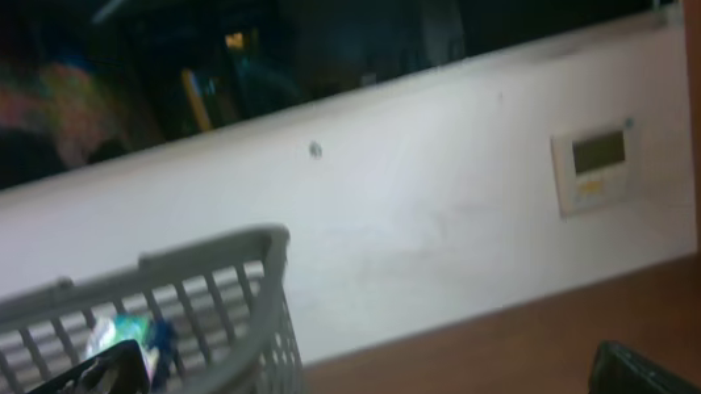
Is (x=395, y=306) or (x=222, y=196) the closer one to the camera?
(x=222, y=196)

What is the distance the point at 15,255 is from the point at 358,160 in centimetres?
51.4

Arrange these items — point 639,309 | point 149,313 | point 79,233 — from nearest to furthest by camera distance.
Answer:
point 149,313, point 639,309, point 79,233

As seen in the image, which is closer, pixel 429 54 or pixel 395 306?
pixel 429 54

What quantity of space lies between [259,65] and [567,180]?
0.49 m

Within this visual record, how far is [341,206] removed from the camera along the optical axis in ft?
2.09

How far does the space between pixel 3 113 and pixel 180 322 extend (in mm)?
418

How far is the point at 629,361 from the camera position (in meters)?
0.07

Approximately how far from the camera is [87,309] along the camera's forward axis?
502 millimetres

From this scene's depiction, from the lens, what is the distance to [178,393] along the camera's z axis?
0.23 m

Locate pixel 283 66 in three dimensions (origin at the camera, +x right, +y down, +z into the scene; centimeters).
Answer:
(-9.7, -19.1, 63.4)

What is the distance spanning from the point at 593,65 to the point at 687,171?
0.780ft

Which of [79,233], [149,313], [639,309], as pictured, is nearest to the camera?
[149,313]

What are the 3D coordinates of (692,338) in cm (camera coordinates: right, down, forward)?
(43.6, 18.0, 51.3)

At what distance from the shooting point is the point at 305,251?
25.61 inches

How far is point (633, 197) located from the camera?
0.65 meters

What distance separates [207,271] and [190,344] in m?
0.10

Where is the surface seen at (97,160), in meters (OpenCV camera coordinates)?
(-0.376, -0.054, 0.655)

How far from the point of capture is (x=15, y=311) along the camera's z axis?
0.50 meters

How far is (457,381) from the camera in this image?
1.841ft

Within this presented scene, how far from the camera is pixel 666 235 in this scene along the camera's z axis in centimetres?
67.0

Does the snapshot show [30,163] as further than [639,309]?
Yes

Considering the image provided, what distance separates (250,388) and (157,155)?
0.45m
